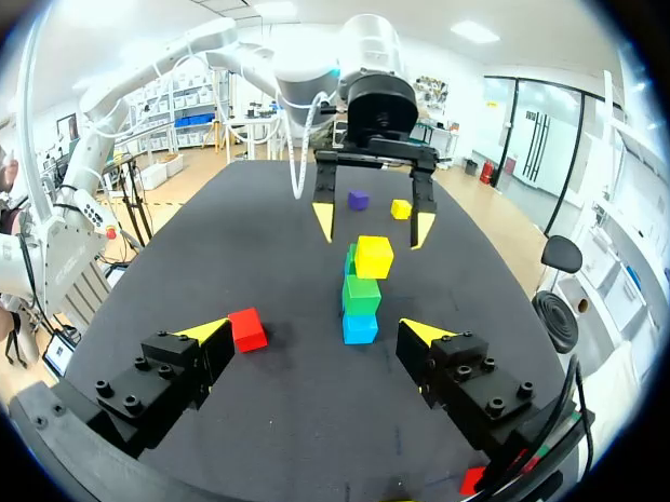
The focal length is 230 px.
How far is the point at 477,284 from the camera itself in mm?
311

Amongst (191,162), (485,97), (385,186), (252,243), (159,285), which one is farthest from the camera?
(485,97)

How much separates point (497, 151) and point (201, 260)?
192.27 inches

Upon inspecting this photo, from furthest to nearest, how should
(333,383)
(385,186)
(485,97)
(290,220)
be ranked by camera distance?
(485,97), (385,186), (290,220), (333,383)

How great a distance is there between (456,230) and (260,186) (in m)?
0.45

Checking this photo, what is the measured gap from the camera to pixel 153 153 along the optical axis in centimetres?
328.9

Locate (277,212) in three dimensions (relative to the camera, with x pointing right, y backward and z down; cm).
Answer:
(-10.9, -41.9, -7.3)

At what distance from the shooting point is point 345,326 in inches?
9.01

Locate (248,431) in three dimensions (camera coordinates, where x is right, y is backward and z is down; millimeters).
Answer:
(-71, -138, 155)

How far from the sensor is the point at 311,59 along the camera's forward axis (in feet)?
0.81

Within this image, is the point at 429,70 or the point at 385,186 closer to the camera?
the point at 385,186

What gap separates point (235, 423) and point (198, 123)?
4.69 metres

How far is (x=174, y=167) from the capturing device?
7.965 ft

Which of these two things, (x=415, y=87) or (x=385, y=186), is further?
(x=415, y=87)

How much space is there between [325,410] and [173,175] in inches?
133.28

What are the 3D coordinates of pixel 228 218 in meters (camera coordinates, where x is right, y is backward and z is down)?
(-0.196, -0.389, -0.059)

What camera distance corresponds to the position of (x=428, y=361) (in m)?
0.07

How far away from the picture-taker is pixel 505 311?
26.8cm

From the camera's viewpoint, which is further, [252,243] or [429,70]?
[429,70]

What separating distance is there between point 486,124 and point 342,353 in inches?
203.42

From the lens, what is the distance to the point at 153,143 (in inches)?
128.07

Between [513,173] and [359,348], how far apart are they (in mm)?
4555

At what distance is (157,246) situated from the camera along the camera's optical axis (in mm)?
302
